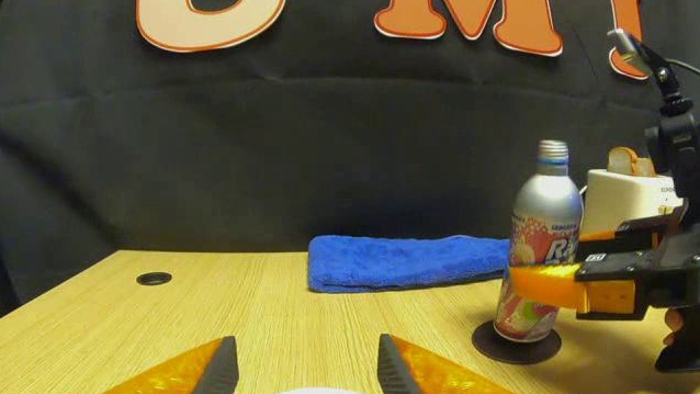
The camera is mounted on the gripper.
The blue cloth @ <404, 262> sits 516 mm from the camera.
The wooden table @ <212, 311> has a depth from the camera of 396 mm.
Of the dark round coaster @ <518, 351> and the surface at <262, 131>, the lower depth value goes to the dark round coaster @ <518, 351>.
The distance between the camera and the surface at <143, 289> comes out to 433 mm.
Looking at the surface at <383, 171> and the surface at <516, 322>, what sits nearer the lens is the surface at <516, 322>.
